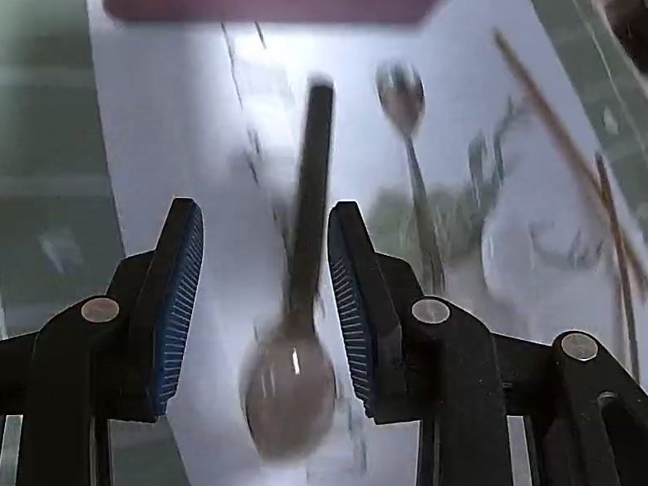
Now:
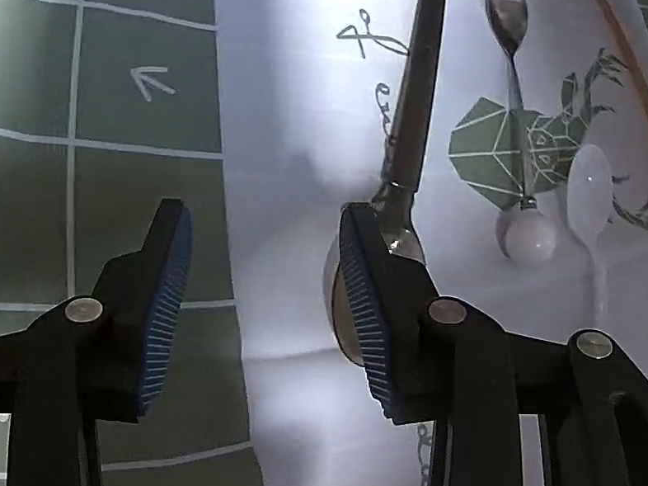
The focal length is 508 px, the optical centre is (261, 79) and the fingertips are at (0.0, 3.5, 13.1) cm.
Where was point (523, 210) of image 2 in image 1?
[436, 287]
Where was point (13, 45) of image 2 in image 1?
out of view
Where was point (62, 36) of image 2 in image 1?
out of view
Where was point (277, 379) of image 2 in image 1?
out of view
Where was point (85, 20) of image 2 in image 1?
out of view
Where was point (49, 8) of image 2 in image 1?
out of view
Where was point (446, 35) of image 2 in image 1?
[338, 138]
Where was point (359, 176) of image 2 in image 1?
[262, 298]
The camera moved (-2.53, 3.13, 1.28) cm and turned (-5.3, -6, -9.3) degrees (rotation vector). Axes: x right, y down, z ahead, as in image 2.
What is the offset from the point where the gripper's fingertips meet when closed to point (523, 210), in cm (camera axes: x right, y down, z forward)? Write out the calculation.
Same point in image 1: (436, 287)
Lens distortion: too large to triangulate
Depth ≈ 18.0 cm
Right of the camera ≈ 10.6 cm
Down from the camera ≈ 5.3 cm
From the fingertips = (right, down, depth) − fingertips = (10.6, 5.3, 18.0) − (0.0, 3.5, 13.1) = (10.6, 1.8, 4.9) cm
Between the fingers? no
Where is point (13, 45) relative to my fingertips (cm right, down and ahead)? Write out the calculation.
Same point in image 1: out of view, so can't triangulate
Depth ≈ 14.0 cm
Right of the camera ≈ -7.5 cm
Down from the camera ≈ -1.0 cm
From the fingertips = (right, down, depth) − fingertips = (-7.5, -1.0, 14.0) − (0.0, 3.5, 13.1) = (-7.5, -4.5, 0.9) cm
Between the fingers? no
